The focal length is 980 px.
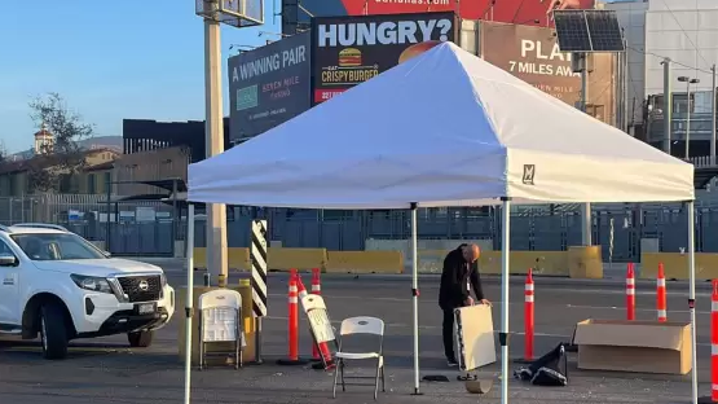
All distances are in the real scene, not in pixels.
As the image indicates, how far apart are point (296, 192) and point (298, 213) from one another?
39384mm

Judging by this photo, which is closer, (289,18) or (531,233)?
(531,233)

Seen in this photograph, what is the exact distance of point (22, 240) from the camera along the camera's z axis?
1435 cm

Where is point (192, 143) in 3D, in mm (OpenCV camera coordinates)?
(-10748, -3781, 63620)

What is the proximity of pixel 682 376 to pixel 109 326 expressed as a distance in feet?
24.5

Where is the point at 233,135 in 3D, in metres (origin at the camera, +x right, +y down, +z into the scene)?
(-6.25, -3.31, 49.16)

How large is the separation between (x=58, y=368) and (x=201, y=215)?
35.1 meters

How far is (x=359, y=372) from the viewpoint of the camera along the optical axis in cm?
1195

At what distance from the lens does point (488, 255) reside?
31.4 m

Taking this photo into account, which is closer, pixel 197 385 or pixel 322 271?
pixel 197 385

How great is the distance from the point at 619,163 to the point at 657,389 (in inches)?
149

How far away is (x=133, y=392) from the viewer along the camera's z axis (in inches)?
427

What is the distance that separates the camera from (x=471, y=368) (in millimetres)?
10147

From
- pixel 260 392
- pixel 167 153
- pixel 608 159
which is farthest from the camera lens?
pixel 167 153

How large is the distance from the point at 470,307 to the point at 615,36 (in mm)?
27905

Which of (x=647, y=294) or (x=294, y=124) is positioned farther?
(x=647, y=294)

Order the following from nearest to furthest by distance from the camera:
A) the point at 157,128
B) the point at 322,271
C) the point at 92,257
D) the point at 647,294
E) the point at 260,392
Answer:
the point at 260,392
the point at 92,257
the point at 647,294
the point at 322,271
the point at 157,128

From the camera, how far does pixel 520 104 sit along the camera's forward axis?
26.8 feet

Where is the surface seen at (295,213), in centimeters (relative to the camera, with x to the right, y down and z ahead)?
(-302, 53, 4679)

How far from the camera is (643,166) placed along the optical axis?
8101 mm

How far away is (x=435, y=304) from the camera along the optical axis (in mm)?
21242

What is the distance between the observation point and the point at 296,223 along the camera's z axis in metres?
41.8

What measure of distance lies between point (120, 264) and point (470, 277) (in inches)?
201
